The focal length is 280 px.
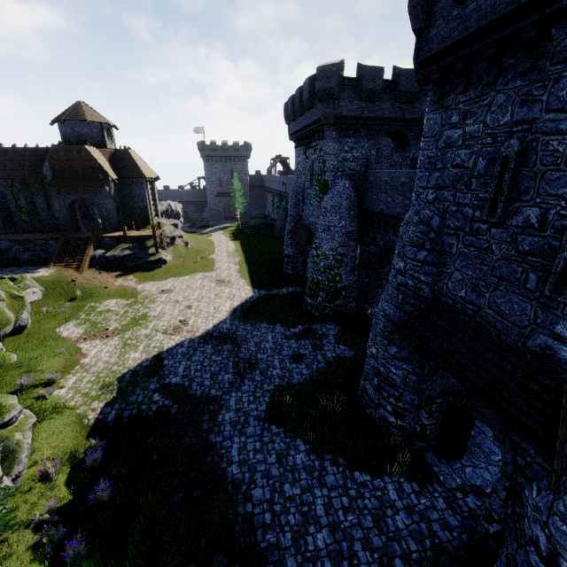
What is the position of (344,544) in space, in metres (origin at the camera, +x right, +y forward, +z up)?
(1.89, 8.85, -8.15)

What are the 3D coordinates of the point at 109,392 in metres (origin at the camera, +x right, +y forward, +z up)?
(-8.90, 14.49, -5.55)

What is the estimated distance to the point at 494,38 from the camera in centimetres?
708

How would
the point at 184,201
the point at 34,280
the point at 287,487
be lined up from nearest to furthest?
the point at 287,487, the point at 34,280, the point at 184,201

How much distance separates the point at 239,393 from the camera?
1487cm

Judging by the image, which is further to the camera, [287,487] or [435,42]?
[287,487]

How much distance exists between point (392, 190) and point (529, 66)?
35.2ft

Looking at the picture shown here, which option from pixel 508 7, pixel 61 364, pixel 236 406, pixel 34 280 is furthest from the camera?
pixel 34 280

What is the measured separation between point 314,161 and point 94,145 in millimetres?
27128

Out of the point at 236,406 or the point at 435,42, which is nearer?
the point at 435,42

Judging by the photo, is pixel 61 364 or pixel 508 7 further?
pixel 61 364

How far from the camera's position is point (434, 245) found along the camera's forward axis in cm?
1009

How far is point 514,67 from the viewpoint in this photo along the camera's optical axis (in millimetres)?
7074

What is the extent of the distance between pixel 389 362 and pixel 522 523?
578 cm

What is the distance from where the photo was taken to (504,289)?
25.4ft

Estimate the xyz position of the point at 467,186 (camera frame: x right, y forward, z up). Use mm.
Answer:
(5628, 8680, 2970)

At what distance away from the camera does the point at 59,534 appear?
8.50 m

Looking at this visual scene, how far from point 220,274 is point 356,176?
57.7 ft

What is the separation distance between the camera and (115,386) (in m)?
14.8

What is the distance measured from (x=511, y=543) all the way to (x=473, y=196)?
968 cm

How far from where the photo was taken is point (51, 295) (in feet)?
78.8

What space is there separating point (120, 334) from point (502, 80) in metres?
22.7

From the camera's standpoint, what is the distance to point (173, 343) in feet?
61.1
